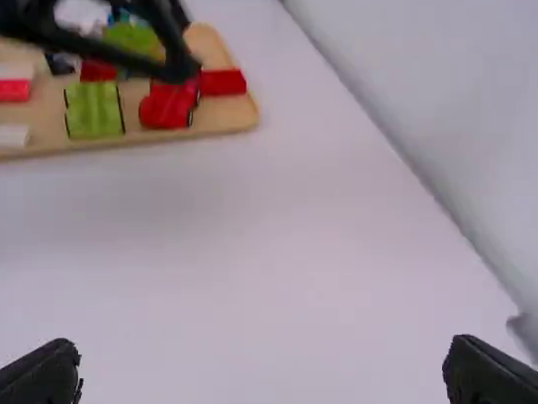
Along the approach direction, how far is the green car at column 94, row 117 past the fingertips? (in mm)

The green car at column 94, row 117 is 374 millimeters ahead.

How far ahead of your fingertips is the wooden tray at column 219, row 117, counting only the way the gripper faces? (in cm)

About 44 centimeters, forward only.

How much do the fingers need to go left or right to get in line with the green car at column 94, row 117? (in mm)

Roughly 192 millimeters to the left for the green car at column 94, row 117.

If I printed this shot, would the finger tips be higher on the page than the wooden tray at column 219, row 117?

No.

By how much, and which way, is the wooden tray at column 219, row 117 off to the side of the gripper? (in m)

0.06 meters to the left, approximately.

